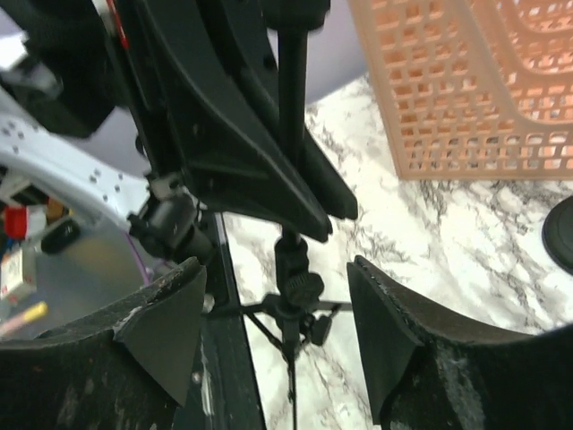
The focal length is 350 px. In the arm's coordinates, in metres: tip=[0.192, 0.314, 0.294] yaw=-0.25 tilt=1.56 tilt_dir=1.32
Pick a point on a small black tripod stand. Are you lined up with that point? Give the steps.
Small black tripod stand: pixel (293, 18)
Going straight down, the gripper lands at: (308, 303)
Offset right in the picture ≈ 0.038 m (as if seen from straight overhead; perspective puts the point's pixel left of the landing spot)
Offset up in the picture ≈ 0.036 m
Picture right, in the arm's axes = (cos(yaw), sin(yaw)) = (cos(-0.25), sin(-0.25)) = (0.969, -0.247)
Picture up, in the arm's axes = (-sin(yaw), cos(yaw)) = (0.247, 0.969)
Move = offset right × picture right + offset up × picture up = 0.038 × (0.969, -0.247) + 0.036 × (0.247, 0.969) = (0.046, 0.025) m
New position = tip + move = (0.192, 0.314) + (0.046, 0.025) = (0.238, 0.339) m
Length of the move = √(0.046² + 0.025²) = 0.052 m
Lined up (within 0.02 m)? 0.052 ≥ 0.02, so no
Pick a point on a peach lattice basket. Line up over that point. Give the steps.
Peach lattice basket: pixel (472, 75)
Going straight down, the gripper lands at: (308, 303)
Offset right in the picture ≈ 0.155 m
Offset up in the picture ≈ 0.240 m
Picture right, in the arm's axes = (cos(yaw), sin(yaw)) = (cos(-0.25), sin(-0.25)) = (0.969, -0.247)
Picture up, in the arm's axes = (-sin(yaw), cos(yaw)) = (0.247, 0.969)
Move = offset right × picture right + offset up × picture up = 0.155 × (0.969, -0.247) + 0.240 × (0.247, 0.969) = (0.209, 0.194) m
New position = tip + move = (0.192, 0.314) + (0.209, 0.194) = (0.401, 0.508) m
Length of the move = √(0.209² + 0.194²) = 0.285 m
Lined up already (within 0.02 m)? 0.285 ≥ 0.02, so no
